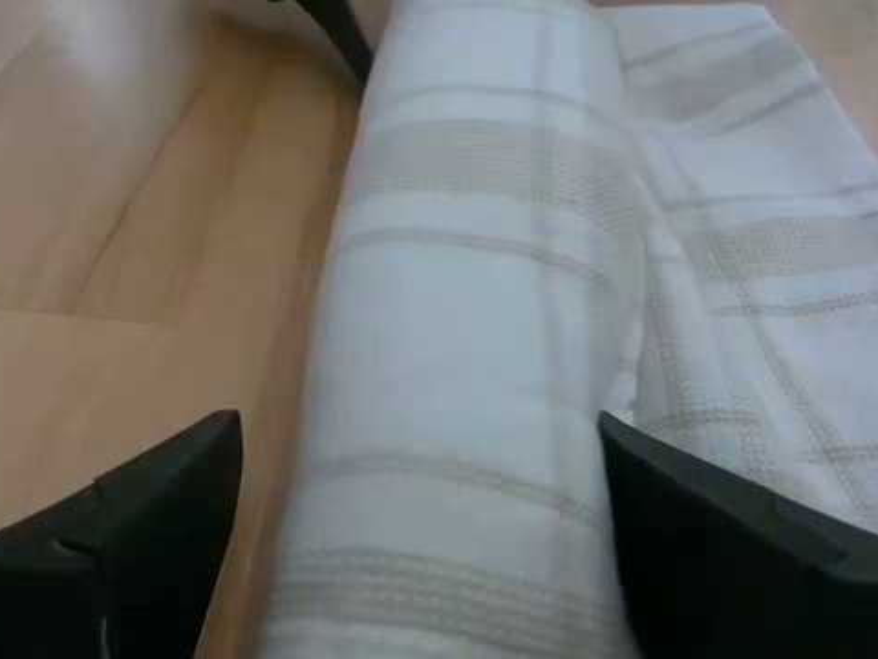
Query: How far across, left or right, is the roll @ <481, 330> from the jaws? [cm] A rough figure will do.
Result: About 1 cm to the right, I think.
